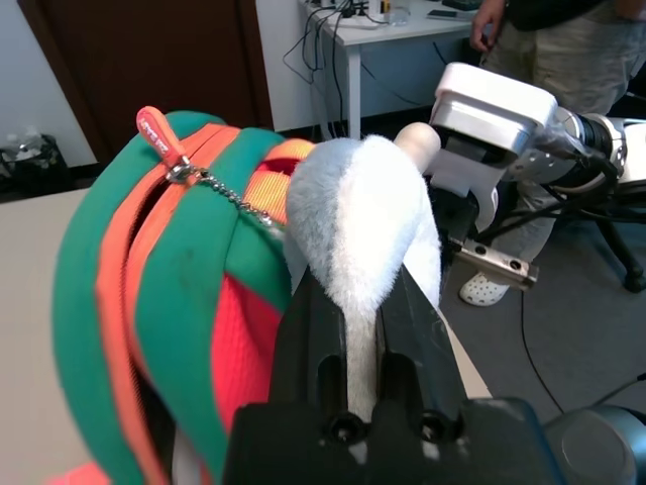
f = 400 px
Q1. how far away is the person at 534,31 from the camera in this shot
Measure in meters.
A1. about 0.907 meters

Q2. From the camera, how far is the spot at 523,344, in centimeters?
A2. about 136.1 centimeters

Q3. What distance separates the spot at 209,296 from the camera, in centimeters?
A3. about 14.8 centimeters

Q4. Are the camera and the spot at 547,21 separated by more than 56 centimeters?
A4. yes

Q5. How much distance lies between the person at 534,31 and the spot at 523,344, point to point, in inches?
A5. about 38.2 inches

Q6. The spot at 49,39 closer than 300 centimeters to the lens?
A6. yes

